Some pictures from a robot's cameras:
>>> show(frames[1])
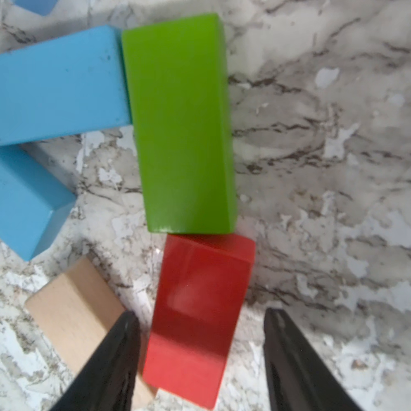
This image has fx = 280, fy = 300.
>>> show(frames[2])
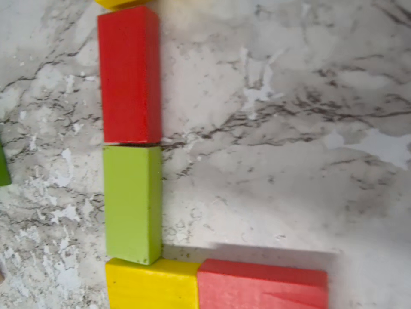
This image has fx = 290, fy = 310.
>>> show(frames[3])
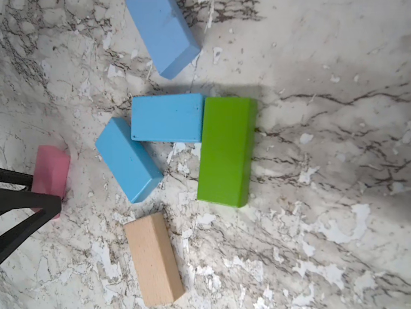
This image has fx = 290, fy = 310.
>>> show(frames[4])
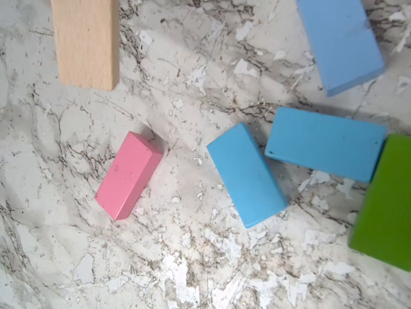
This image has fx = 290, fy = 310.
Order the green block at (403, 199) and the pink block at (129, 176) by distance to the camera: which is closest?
the green block
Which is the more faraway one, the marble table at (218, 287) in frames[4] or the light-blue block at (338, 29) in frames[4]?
the marble table
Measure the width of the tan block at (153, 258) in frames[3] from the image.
approximately 0.033 metres
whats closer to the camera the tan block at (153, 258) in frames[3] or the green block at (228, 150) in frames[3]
the green block
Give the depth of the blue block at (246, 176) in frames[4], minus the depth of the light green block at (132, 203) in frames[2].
0.026 metres
